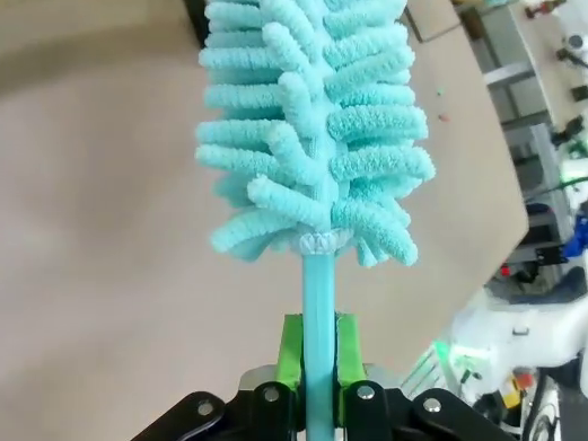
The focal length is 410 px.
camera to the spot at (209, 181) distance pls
37.0 cm

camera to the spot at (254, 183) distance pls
10.0 cm

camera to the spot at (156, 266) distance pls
32.9 cm

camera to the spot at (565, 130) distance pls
146.8 cm

